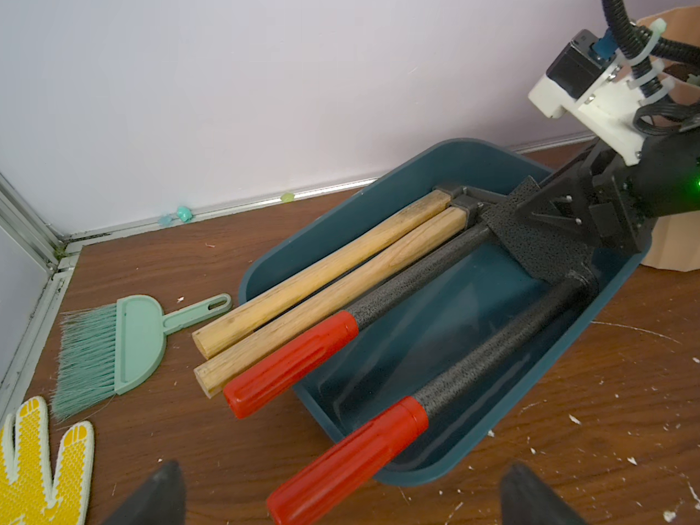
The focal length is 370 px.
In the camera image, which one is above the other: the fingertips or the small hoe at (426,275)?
The small hoe at (426,275)
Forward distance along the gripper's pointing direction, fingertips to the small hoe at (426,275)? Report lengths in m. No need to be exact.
0.25 meters
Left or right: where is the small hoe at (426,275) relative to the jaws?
Right
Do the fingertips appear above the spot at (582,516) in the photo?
Yes
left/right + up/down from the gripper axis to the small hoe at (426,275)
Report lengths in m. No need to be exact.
Right: 0.09 meters and down: 0.09 meters
